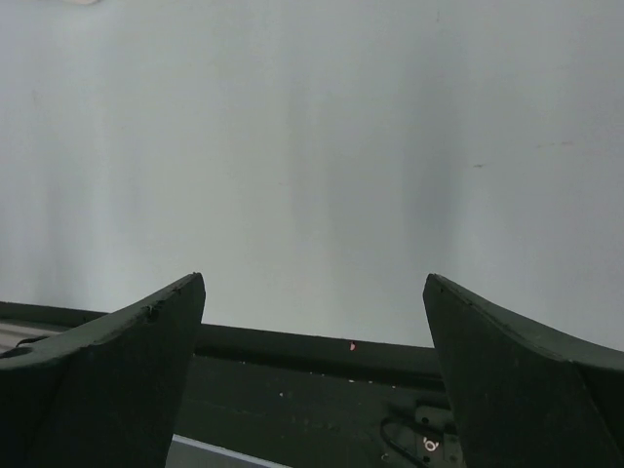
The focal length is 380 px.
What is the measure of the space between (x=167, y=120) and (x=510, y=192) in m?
0.382

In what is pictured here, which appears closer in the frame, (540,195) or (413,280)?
(540,195)

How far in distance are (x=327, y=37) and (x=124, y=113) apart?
285mm

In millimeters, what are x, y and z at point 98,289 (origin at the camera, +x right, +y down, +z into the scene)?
(-309, 85, 553)

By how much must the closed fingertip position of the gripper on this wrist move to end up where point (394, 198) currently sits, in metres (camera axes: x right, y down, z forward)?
(0.078, -0.047, 0.205)

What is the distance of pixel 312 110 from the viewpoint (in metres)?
0.379

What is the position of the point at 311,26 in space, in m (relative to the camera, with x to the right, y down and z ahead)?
(0.000, -0.197, 0.368)

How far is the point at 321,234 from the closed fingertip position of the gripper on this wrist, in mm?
242

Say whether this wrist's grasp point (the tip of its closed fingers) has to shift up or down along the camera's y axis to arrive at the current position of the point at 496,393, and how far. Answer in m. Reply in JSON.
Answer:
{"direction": "down", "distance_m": 0.022}

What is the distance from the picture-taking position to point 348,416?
39.7 cm

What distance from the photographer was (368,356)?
390mm

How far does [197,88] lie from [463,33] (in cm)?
28.3

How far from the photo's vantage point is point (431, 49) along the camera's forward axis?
0.325 metres

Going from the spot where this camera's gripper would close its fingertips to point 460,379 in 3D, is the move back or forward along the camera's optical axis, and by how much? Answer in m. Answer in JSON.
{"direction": "back", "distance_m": 0.036}

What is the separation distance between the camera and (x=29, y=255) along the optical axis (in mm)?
617

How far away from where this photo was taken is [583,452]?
0.064m

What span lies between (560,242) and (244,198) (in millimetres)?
305

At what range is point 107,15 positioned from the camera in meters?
0.477

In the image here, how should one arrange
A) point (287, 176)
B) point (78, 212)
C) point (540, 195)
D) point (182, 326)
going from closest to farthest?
point (182, 326) < point (540, 195) < point (287, 176) < point (78, 212)

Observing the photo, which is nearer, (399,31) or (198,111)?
(399,31)

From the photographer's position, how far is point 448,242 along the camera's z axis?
1.109 feet

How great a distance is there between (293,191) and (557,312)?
0.860 feet

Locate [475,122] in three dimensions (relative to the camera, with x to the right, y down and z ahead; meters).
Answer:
(0.137, -0.090, 0.317)

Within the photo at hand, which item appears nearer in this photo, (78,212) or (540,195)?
(540,195)

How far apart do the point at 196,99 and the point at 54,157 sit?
27.7 cm

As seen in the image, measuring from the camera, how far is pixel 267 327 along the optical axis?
433 millimetres

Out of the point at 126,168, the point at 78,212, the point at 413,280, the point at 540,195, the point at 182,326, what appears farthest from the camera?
the point at 78,212
